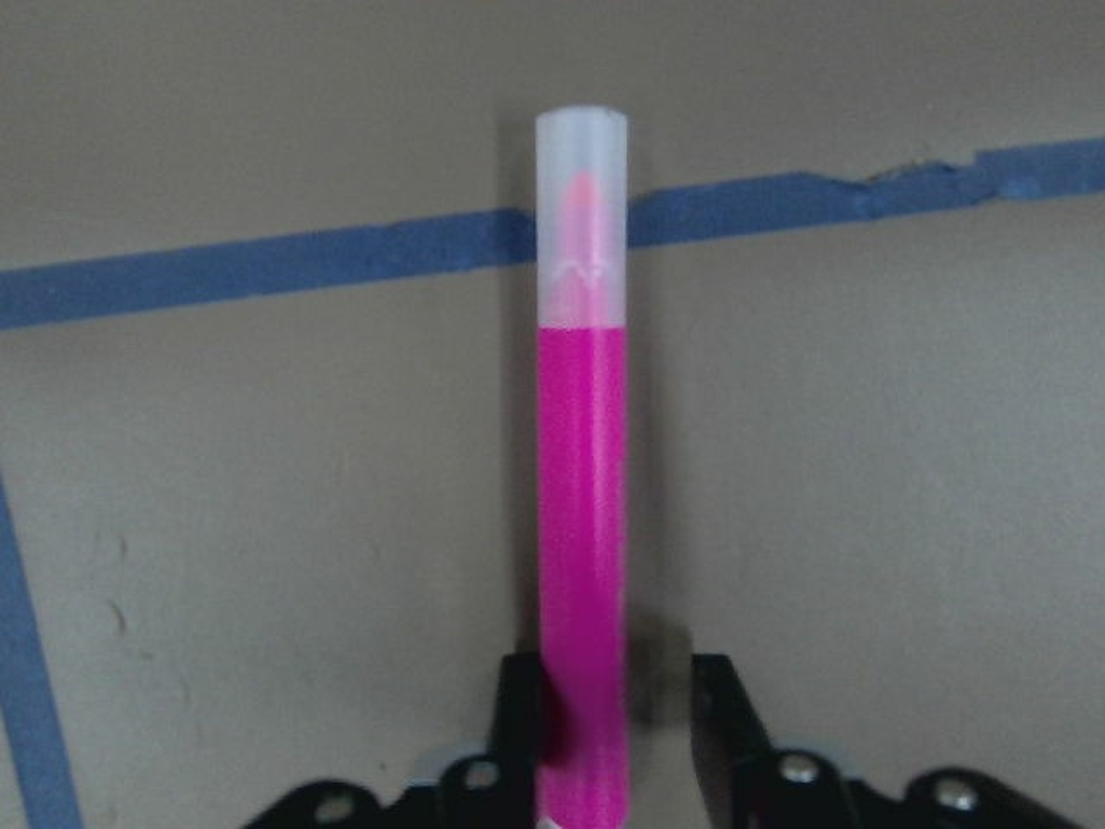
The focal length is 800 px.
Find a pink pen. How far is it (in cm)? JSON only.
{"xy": [580, 139], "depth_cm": 13.1}
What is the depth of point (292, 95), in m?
0.138
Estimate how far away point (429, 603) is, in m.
0.152
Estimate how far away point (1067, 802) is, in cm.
16.7
